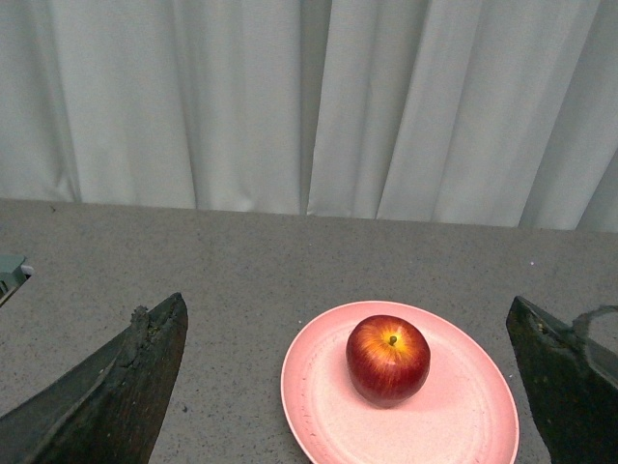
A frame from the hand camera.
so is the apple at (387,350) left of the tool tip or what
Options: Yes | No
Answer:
No
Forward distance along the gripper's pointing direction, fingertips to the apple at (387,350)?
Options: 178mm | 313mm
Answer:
178mm
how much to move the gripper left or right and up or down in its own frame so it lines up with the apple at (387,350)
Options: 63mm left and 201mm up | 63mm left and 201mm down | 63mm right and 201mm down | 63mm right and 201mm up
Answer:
63mm right and 201mm down
